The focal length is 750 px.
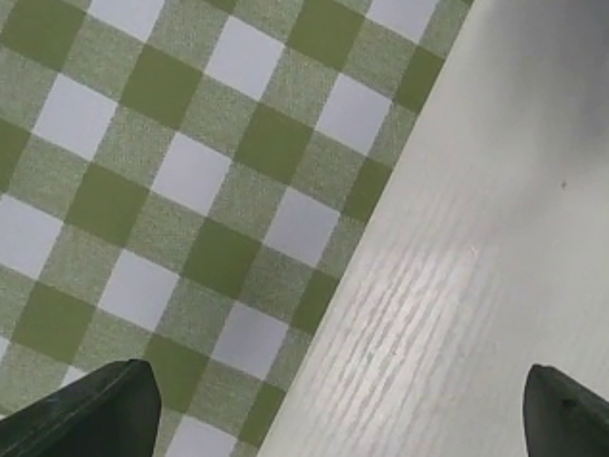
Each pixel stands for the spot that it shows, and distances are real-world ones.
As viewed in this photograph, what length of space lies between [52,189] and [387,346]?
145 millimetres

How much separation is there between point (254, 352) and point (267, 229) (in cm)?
5.0

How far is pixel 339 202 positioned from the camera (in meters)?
0.307

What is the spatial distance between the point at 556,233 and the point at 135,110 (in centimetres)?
18.0

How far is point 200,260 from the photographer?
11.86 inches

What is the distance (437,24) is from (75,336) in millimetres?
191

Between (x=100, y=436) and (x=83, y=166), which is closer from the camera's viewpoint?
(x=100, y=436)

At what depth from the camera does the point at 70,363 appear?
295 mm

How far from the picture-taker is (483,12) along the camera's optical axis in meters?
0.314

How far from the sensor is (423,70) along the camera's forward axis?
12.26 inches

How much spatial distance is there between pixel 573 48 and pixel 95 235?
21.2 centimetres

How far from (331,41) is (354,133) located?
3.7 cm

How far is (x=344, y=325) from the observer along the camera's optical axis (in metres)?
0.308

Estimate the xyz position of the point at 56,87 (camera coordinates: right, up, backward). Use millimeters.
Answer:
(-93, 53, -296)

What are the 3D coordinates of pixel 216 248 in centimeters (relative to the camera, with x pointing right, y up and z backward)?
(-3.5, -0.8, -30.2)

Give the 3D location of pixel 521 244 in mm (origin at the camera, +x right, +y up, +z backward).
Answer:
(93, -7, -317)

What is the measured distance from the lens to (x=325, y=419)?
30.7 centimetres

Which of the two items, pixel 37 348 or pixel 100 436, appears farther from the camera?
pixel 37 348

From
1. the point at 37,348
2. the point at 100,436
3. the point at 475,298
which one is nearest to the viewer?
the point at 100,436

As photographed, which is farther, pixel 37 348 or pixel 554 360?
pixel 554 360

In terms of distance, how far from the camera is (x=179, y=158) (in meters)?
0.301

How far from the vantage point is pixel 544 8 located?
0.318 m

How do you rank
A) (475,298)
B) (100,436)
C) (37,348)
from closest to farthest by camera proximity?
(100,436) → (37,348) → (475,298)
